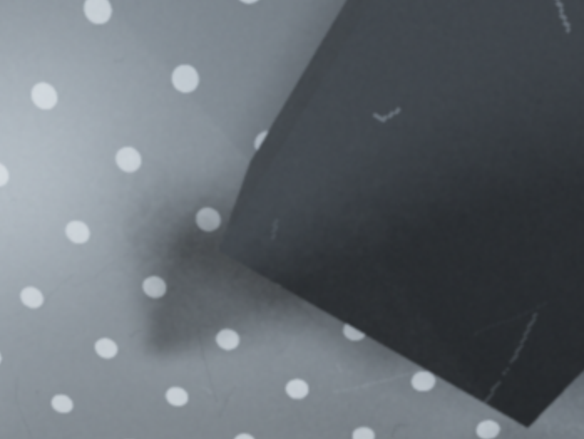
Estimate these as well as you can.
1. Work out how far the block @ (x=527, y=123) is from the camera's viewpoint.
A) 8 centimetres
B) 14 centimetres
A) 8 centimetres
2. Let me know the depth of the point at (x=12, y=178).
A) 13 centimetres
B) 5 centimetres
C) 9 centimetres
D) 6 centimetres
A) 13 centimetres
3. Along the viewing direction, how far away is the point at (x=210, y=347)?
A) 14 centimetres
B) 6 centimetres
A) 14 centimetres
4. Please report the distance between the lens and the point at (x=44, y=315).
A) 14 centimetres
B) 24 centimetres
A) 14 centimetres
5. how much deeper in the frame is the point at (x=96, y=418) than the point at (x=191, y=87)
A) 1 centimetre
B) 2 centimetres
B) 2 centimetres
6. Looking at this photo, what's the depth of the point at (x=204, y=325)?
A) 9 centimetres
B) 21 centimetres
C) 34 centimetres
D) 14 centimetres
D) 14 centimetres
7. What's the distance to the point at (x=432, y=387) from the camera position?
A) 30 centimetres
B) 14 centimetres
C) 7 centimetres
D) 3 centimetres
B) 14 centimetres
